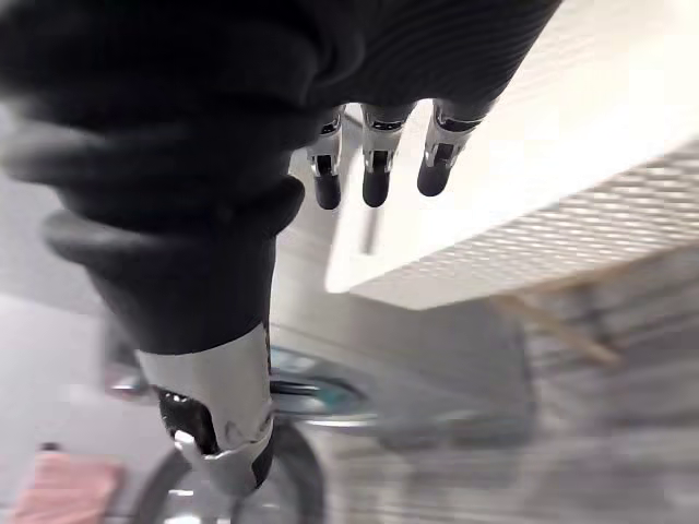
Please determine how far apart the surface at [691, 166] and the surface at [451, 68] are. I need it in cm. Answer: Approx. 20.7 centimeters
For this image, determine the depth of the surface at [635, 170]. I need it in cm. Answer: Approx. 19.9 centimeters
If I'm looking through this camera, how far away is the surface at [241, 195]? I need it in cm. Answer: Approx. 5.7 centimeters
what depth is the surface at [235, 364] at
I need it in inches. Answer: Approx. 3.0 inches
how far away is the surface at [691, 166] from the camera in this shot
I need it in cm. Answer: Approx. 18.2 centimeters
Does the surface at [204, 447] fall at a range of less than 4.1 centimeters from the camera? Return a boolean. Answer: False
